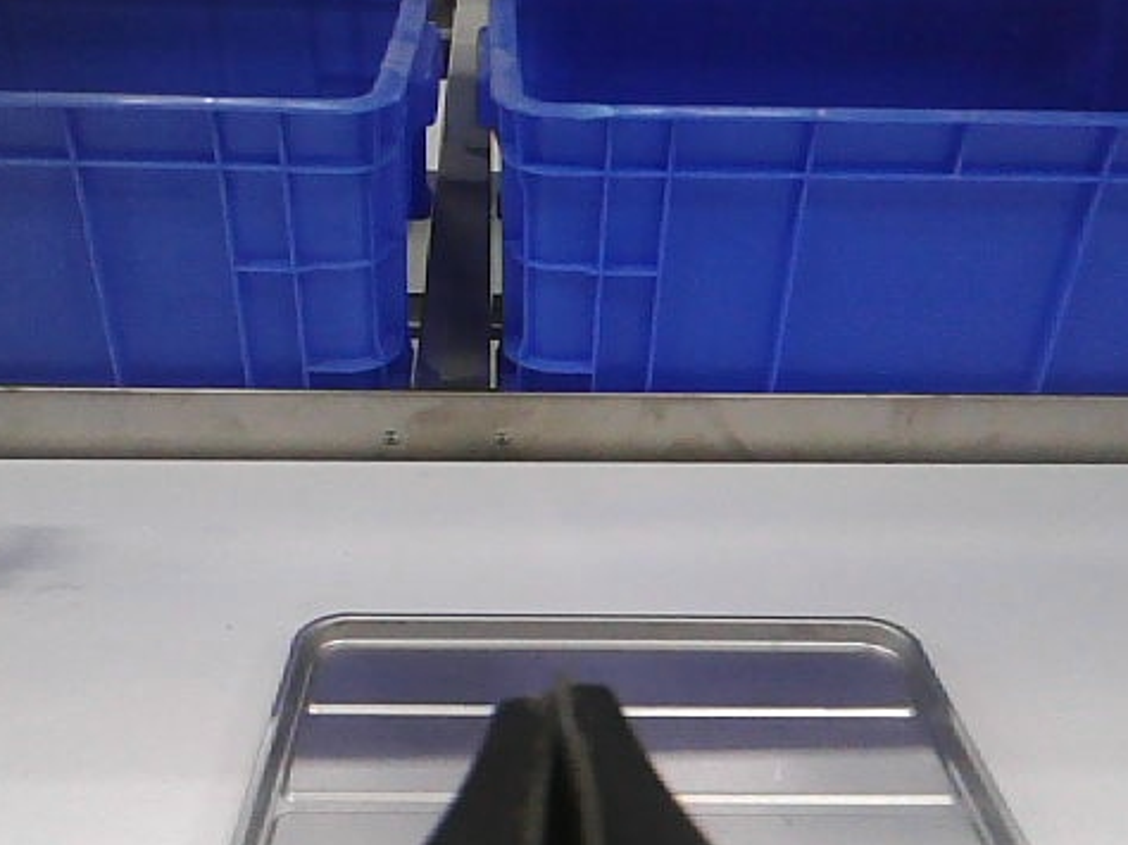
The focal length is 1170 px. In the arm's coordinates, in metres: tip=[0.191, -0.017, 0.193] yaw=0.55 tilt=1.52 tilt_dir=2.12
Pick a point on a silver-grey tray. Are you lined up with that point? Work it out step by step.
Silver-grey tray: at (810, 739)
Going straight down, the gripper lands: below the image
Error right in the image ≈ 0.094 m
Error up in the image ≈ 0.241 m
Image right, in the arm's axes = (cos(yaw), sin(yaw)) = (cos(0.55), sin(0.55)) = (0.853, 0.523)
Image up, in the arm's axes = (-sin(yaw), cos(yaw)) = (-0.523, 0.853)
Move = error right × image right + error up × image up = 0.094 × (0.853, 0.523) + 0.241 × (-0.523, 0.853) = (-0.046, 0.255) m
Goal = tip + move = (0.191, -0.017) + (-0.046, 0.255) = (0.145, 0.238) m
Length of the move = √((-0.046)² + 0.255²) = 0.259 m
Lined up (within 0.02 m)? 0.259 ≥ 0.02, so no
